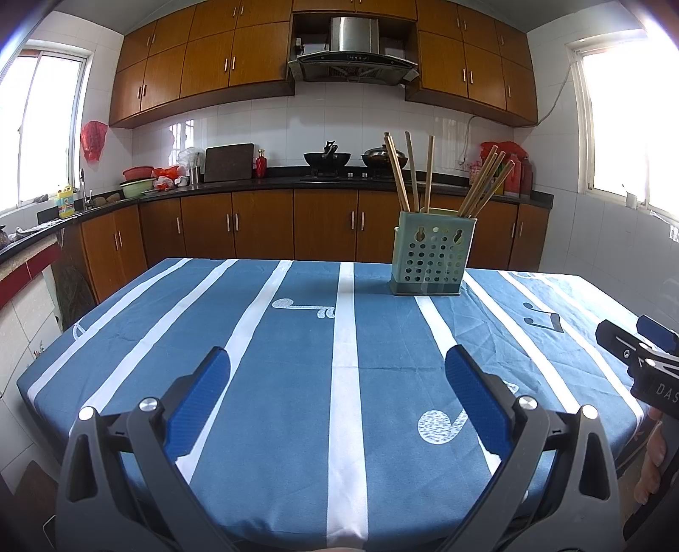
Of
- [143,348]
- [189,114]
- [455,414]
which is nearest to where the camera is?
[455,414]

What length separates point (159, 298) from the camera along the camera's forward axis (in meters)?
0.393

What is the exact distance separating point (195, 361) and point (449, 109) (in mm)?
2457

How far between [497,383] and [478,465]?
0.505ft

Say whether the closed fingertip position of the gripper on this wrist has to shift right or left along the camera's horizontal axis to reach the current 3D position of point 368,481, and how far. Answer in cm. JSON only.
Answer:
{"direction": "right", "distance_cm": 2.3}

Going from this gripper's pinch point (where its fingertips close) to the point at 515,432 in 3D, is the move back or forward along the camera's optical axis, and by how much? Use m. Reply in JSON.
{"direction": "back", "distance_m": 0.075}

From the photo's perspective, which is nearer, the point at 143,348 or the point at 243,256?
the point at 143,348

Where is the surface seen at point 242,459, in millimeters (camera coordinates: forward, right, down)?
(163, -78, 148)

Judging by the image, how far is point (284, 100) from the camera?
174.4 cm

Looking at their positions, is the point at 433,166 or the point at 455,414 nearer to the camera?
the point at 455,414

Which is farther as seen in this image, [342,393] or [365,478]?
[342,393]

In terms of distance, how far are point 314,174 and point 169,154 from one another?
1.435 meters

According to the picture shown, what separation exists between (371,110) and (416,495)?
7.425ft

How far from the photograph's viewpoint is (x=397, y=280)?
443 mm

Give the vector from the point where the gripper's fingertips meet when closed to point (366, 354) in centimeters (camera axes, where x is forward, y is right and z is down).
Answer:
(17.2, 3.3, 5.7)

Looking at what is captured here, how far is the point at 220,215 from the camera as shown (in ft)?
4.938

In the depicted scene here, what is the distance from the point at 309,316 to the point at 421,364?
0.575ft

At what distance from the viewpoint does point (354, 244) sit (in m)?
1.627

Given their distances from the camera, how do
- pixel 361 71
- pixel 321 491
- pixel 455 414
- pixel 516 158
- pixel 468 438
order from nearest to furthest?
1. pixel 321 491
2. pixel 468 438
3. pixel 455 414
4. pixel 361 71
5. pixel 516 158

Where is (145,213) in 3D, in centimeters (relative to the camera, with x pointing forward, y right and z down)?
(145.7, -139.1, -45.9)

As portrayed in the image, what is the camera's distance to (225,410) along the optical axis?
0.687 ft

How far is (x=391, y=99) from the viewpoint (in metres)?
1.762

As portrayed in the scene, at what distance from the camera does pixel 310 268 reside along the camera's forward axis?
1.801 feet

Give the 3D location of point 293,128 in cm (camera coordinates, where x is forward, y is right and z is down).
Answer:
(183.9, -36.2, -120.3)

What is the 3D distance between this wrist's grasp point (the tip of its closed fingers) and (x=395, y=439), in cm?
13.1

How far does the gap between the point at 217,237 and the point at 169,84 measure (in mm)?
1356

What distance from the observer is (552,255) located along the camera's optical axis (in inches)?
61.62
